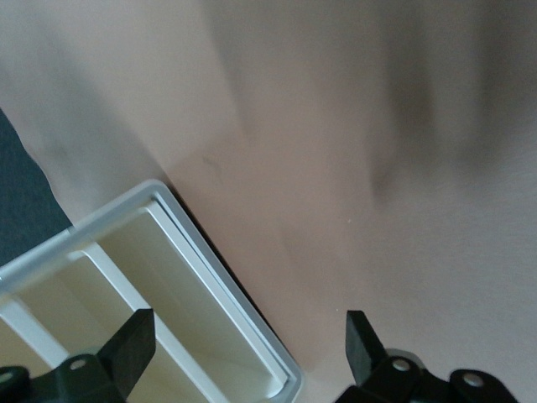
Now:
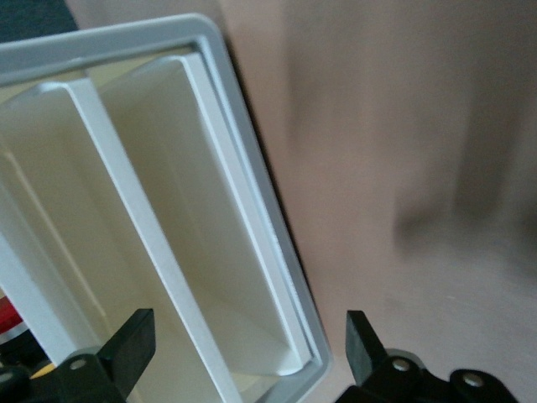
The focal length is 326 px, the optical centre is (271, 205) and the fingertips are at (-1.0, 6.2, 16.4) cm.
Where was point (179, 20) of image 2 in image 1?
[140, 190]
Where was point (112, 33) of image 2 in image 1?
[105, 213]
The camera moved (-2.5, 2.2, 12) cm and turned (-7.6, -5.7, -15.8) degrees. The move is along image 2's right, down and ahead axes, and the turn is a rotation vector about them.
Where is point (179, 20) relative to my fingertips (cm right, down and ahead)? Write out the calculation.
Match in image 1: (140, 190)
Lens distortion: small
Corrected for the turn = (140, 190) rotated by (7.6, 5.7, 15.8) degrees = (188, 117)
Disparity in y = 117 - 20 = 97 px
Pixels from centre = 117 - 205 = -88 px
Depth = (focal length * move down - pixels from centre * move ahead) / disparity = (326 * 2.2 - (-88) * 12) / 97 = (717.2 - (-1056)) / 97 = 1773.2 / 97 = 18.3 cm
Right of the camera = (x - centre x) * depth / focal length = (179 - 271) * 18.3 / 326 = -5.2 cm
Down from the camera = (y - centre y) * depth / focal length = (20 - 205) * 18.3 / 326 = -10.4 cm
From the fingertips = (right, down, depth) - fingertips = (-5.2, -10.4, 18.3) - (-1.0, 6.2, 16.4) = (-4.2, -16.6, 1.9) cm
If I closed now, would that point be between the fingertips? no
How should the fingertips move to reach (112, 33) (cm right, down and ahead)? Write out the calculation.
Match in image 1: (105, 213)
Lens distortion: small
Corrected for the turn = (105, 213) rotated by (7.6, 5.7, 15.8) degrees = (151, 131)
Disparity in y = 131 - 33 = 98 px
Pixels from centre = 131 - 205 = -74 px
Depth = (focal length * move down - pixels from centre * move ahead) / disparity = (326 * 2.2 - (-74) * 12) / 98 = (717.2 - (-888)) / 98 = 1605.2 / 98 = 16.4 cm
Right of the camera = (x - centre x) * depth / focal length = (112 - 271) * 16.4 / 326 = -8.0 cm
Down from the camera = (y - centre y) * depth / focal length = (33 - 205) * 16.4 / 326 = -8.7 cm
From the fingertips = (right, down, depth) - fingertips = (-8.0, -8.7, 16.4) - (-1.0, 6.2, 16.4) = (-7.0, -14.9, 0.0) cm
If I closed now, would that point be between the fingertips? no
